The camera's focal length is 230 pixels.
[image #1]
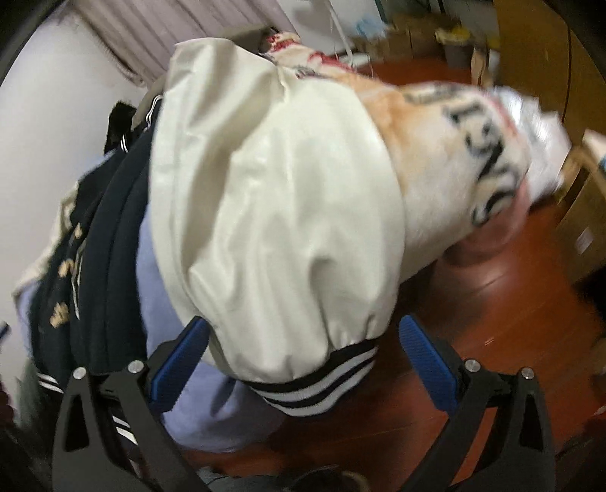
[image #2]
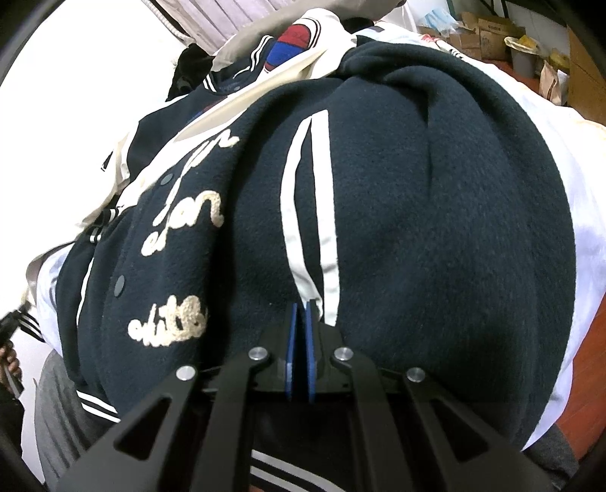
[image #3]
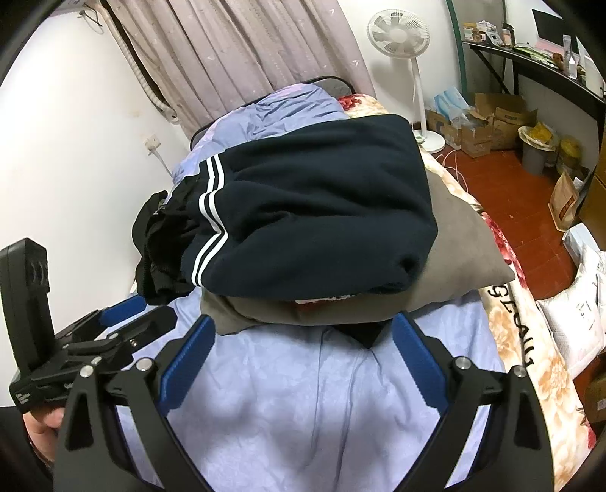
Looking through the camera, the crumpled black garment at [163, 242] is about 41 centimetres away.
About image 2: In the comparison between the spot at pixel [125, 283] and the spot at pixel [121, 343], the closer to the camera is the spot at pixel [121, 343].
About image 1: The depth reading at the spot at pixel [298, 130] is 10 centimetres.
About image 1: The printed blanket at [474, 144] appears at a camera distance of 9 centimetres.
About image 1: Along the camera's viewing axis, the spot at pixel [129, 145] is 43 centimetres out.
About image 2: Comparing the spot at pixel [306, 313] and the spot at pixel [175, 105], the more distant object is the spot at pixel [175, 105].
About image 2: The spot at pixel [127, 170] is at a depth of 34 centimetres.
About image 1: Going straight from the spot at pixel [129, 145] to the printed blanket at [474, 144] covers 70 centimetres.
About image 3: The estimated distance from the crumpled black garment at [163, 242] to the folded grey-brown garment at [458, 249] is 50 centimetres.
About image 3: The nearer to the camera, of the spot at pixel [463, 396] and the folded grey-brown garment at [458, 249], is the spot at pixel [463, 396].
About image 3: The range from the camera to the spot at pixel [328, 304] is 27 centimetres.
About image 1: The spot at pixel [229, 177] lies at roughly 11 centimetres from the camera.
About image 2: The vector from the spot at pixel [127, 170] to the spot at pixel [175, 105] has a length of 20 centimetres.
